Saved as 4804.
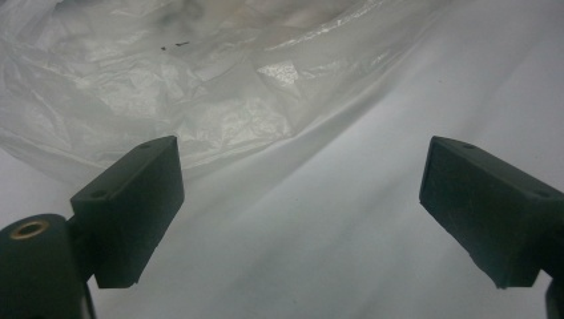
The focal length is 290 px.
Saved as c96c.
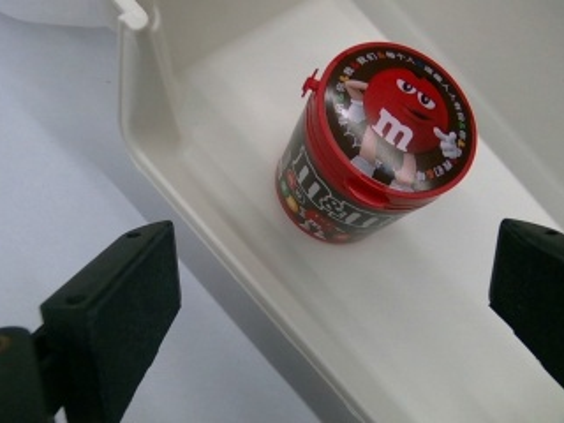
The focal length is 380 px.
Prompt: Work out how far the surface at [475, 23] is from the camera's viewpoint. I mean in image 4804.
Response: 25.3 cm

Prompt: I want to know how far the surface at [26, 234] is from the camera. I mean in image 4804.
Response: 6.1 cm

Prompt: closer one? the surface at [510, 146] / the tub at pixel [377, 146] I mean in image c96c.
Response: The tub at pixel [377, 146]

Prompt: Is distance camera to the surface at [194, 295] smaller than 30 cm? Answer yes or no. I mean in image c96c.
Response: Yes

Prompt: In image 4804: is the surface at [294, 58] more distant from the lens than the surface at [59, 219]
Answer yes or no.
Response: Yes

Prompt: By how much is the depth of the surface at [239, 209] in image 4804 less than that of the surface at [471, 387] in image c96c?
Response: 4.7 cm

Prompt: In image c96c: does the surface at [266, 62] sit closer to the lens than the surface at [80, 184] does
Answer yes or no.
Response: No

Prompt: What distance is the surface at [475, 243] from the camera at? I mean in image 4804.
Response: 7.7 cm

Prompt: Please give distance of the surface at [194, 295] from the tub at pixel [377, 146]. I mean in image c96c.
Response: 10.7 cm

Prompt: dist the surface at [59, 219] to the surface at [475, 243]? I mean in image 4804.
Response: 10.2 cm

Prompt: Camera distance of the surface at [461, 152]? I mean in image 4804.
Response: 8.2 cm

